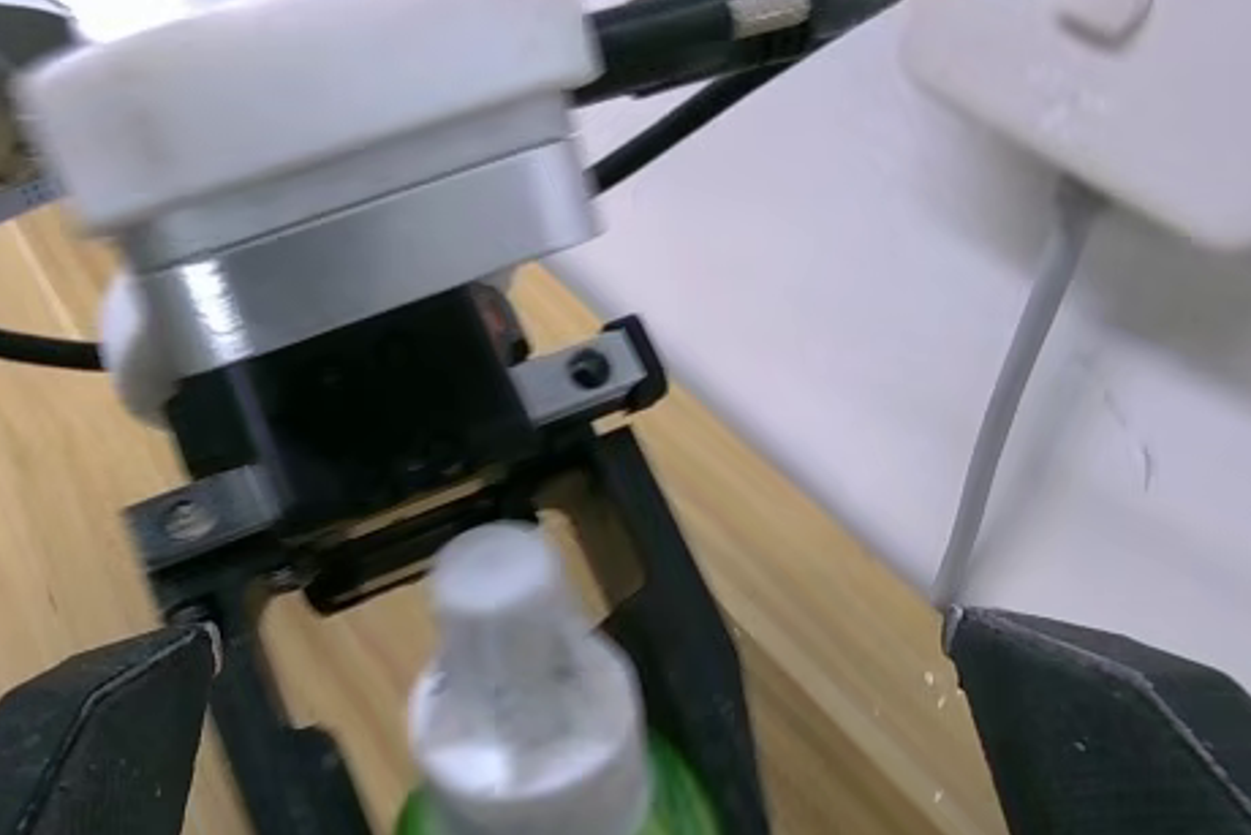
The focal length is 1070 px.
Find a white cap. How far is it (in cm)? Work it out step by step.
Position in the image: (528, 719)
Endpoints: (412, 734), (634, 679)
Apparent size = √((634 − 412)² + (734 − 679)²) = 229 px
True size ≈ 2.4 cm
Depth = focal length × true size ÷ apparent size = 1070 × 2.4 ÷ 229 = 11.2 cm
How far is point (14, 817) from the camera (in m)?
0.07
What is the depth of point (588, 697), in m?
0.11
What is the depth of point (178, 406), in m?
0.15
